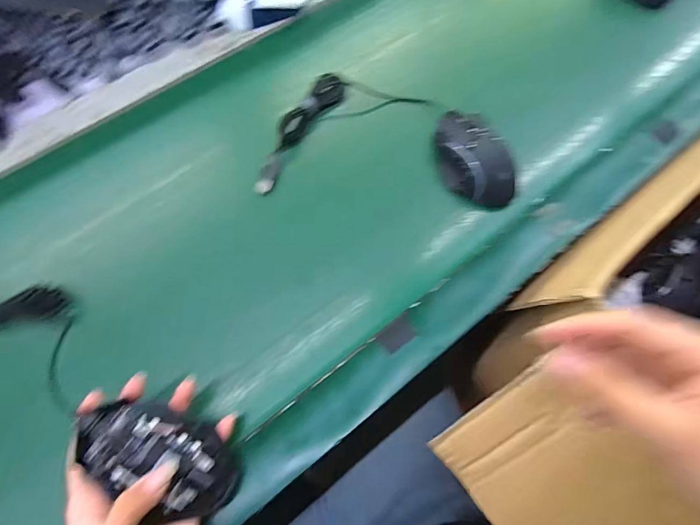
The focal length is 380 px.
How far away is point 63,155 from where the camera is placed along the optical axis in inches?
16.84

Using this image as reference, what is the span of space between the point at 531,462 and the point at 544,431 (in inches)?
1.29

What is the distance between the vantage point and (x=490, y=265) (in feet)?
1.19

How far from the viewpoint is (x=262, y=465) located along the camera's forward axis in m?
0.32

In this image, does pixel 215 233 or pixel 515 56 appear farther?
pixel 515 56

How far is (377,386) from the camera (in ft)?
1.12

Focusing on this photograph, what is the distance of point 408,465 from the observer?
464 mm

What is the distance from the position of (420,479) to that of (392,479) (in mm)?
34

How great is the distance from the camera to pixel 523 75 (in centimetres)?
92.7

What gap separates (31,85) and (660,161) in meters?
0.74

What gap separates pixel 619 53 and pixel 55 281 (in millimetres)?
1072

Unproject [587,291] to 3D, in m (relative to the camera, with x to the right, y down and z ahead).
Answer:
(0.197, 0.024, 0.313)

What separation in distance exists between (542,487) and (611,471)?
59 mm

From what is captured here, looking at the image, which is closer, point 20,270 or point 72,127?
point 20,270

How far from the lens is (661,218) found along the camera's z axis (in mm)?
326

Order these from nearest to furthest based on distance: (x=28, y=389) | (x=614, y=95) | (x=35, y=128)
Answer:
(x=28, y=389) < (x=35, y=128) < (x=614, y=95)

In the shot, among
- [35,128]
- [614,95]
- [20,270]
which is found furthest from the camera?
[614,95]

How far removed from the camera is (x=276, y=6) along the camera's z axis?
48.8 centimetres

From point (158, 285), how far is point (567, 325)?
39.5 cm

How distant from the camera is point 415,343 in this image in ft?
1.15

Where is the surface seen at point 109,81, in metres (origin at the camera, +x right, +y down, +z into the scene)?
(-0.299, -0.225, 0.468)

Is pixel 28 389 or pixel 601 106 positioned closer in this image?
pixel 28 389

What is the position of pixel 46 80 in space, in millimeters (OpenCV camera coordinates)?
(-373, -223, 463)
